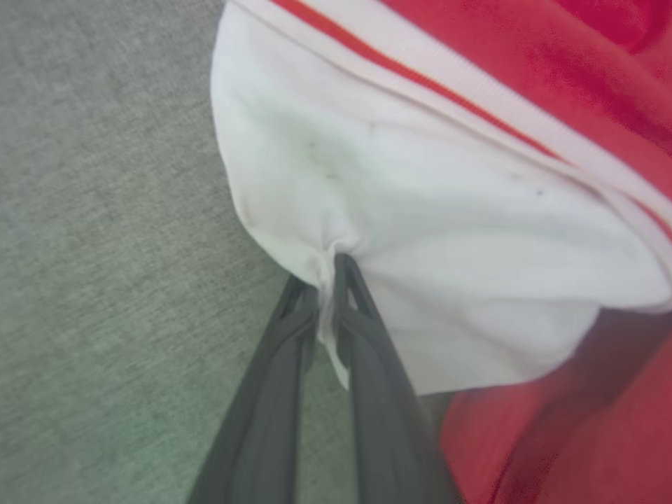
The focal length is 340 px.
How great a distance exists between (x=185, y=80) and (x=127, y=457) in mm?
106

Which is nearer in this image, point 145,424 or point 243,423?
point 243,423

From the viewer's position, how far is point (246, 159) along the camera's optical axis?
93 millimetres

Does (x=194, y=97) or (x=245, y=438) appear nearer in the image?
(x=245, y=438)

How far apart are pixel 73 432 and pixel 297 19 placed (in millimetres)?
130

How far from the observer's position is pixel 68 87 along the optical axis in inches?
3.54

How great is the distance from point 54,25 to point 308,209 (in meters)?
0.088

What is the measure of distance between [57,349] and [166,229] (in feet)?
0.141

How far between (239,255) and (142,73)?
2.24 inches

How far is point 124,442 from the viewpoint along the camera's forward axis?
0.308 feet

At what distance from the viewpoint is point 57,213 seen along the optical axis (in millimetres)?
89

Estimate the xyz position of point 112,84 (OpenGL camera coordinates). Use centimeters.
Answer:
(-6.1, 4.6, -9.1)

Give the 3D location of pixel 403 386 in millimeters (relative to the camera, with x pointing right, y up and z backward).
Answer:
(12, -25, -64)

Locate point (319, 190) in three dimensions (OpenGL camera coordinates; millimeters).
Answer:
(-5, 17, -94)

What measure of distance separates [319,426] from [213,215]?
0.068m

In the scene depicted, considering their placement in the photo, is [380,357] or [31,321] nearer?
[380,357]

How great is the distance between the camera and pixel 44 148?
0.089 metres

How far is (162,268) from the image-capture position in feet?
0.304

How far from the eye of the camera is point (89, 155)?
0.296 feet

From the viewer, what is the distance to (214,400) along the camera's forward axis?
0.097 meters

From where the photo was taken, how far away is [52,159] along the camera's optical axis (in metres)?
0.089
